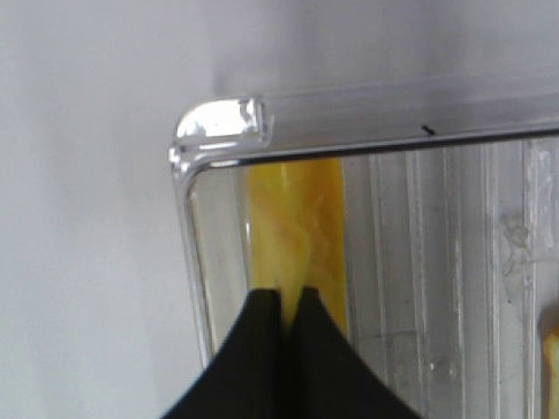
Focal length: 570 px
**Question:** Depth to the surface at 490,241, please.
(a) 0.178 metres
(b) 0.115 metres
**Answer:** a

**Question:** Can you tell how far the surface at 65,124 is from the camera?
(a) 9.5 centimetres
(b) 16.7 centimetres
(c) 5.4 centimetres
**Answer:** b

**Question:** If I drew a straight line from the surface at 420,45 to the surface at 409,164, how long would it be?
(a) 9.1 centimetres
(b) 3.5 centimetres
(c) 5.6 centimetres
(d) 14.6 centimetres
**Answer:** b

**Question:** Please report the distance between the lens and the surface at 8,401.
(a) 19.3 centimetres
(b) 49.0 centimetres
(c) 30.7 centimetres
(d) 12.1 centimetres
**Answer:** a

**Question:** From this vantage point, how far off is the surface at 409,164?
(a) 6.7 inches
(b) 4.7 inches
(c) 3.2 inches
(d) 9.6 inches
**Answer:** a

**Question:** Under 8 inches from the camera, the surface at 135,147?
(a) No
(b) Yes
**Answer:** b

